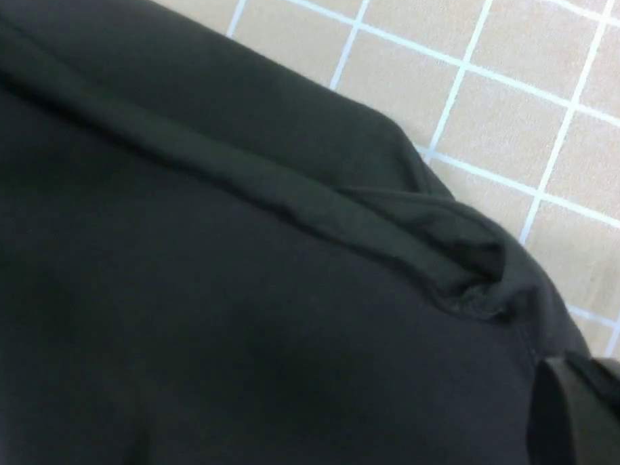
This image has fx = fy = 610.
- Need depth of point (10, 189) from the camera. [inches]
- The camera is 9.9 inches from point (10, 189).
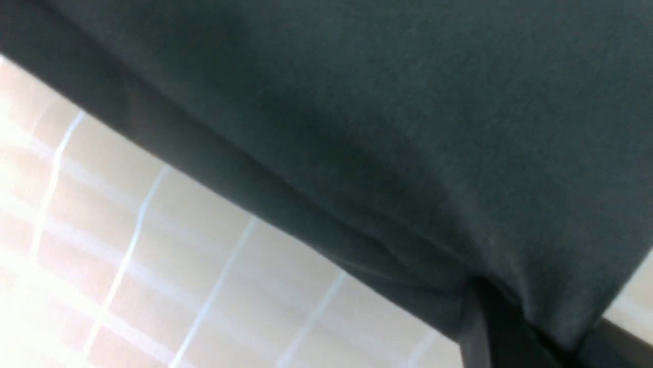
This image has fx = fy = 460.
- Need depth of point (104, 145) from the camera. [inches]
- The camera is 8.6 inches from point (104, 145).
